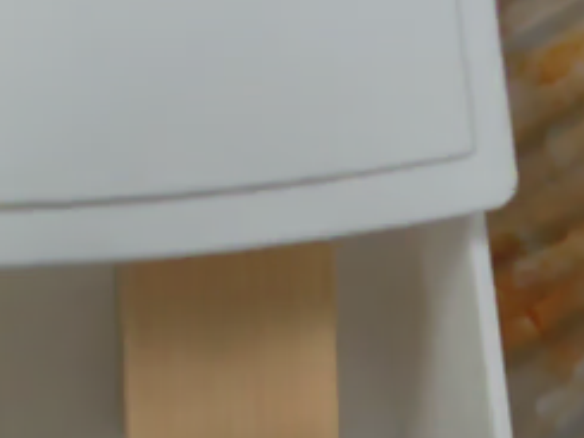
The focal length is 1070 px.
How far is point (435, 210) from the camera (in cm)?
27.4
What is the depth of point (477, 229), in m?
0.30
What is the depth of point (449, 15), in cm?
27.7
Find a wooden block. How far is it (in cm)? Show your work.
Location: (232, 403)
Edge pixels: (125, 362), (334, 350)
Apparent size = sqrt((334 - 125)^2 + (362 - 350)^2) = 209 px
Actual size ≈ 5.9 cm
Distance from the camera = focal length * actual size / apparent size = 1070 * 5.9 / 209 = 30.2 cm
